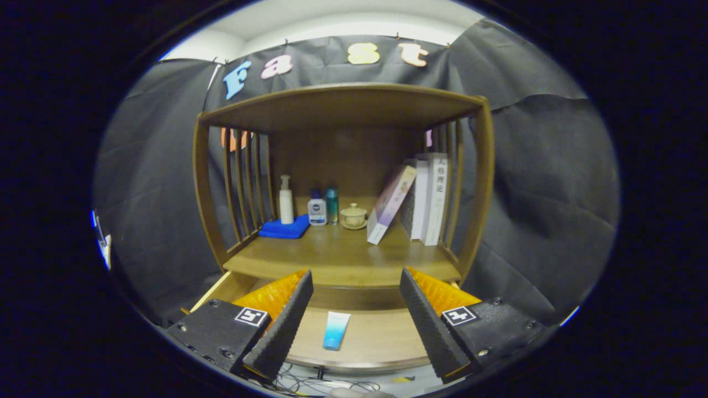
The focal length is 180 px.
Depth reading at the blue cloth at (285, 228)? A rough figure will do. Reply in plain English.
Approximately 513 mm.
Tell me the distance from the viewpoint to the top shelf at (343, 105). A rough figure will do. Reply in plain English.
About 314 mm.
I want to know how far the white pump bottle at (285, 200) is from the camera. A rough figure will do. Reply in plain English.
About 588 mm.
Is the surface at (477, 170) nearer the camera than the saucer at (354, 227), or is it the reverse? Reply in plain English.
The surface at (477, 170) is closest.
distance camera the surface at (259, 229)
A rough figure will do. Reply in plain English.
Maybe 509 mm.
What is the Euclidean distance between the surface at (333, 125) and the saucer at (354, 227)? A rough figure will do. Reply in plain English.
Around 379 mm.
